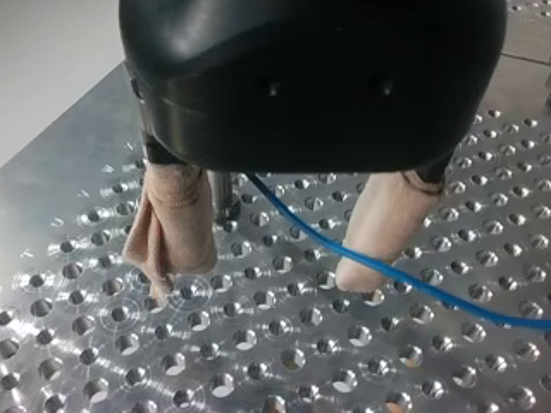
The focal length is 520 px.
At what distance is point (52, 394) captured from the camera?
18.3cm

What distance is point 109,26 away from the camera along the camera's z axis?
1.194 feet

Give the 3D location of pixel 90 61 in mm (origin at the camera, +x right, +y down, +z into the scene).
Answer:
(-118, -93, 333)

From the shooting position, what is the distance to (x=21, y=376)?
18.7 centimetres

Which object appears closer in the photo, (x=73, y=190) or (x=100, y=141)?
(x=73, y=190)

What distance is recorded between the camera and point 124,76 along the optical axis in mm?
320

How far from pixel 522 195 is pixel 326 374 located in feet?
0.465

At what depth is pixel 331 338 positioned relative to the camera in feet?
0.669

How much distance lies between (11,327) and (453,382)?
17.0cm

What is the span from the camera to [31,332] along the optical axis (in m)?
0.199

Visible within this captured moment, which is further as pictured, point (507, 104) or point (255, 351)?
point (507, 104)

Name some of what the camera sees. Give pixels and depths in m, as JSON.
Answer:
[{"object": "post", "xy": [224, 193], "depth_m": 0.237}]

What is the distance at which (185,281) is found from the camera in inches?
8.63

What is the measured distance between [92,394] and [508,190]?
212mm

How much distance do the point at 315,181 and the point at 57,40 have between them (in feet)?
0.689

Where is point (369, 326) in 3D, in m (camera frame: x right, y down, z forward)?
(0.037, 0.048, 0.208)

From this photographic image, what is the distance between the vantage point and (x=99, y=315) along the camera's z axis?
8.10 inches

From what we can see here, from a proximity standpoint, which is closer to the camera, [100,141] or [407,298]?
[407,298]
